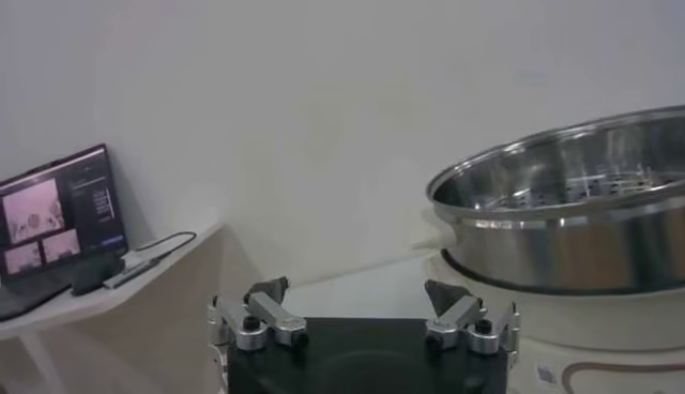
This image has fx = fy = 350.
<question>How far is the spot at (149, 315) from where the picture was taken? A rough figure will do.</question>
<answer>90 cm.</answer>
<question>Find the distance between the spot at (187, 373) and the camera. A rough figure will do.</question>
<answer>Roughly 93 cm.</answer>
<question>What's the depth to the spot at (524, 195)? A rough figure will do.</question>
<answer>45 cm from the camera.</answer>
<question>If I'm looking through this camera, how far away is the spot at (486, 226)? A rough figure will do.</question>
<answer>I'd estimate 29 cm.</answer>
